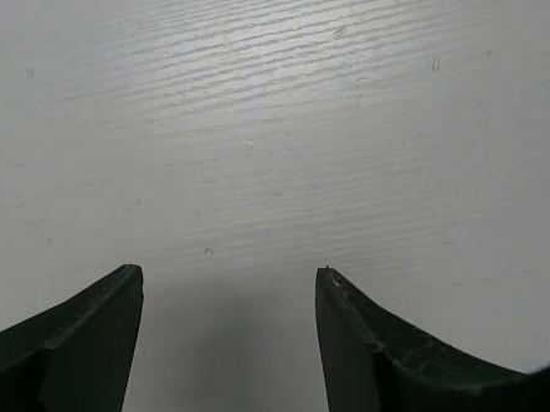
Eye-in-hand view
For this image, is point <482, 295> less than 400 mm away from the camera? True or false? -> True
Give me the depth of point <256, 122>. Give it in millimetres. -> About 240 mm
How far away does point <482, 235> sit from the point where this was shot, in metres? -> About 0.249 m
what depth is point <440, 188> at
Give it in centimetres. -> About 24.6 cm
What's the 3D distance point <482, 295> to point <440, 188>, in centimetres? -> About 6.0 cm
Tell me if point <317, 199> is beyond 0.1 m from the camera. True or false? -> True
